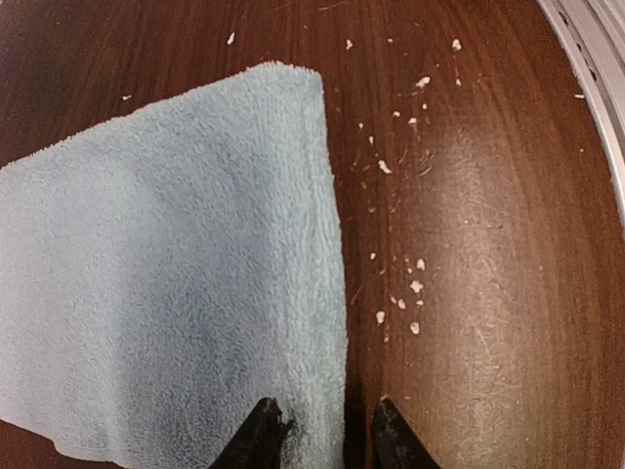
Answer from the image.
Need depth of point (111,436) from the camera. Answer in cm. 10.5
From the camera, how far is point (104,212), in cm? 12.7
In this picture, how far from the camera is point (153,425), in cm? 10.6
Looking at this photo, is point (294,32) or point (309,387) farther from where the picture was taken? point (294,32)
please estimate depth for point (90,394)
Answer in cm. 11.1
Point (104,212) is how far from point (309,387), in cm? 11.6
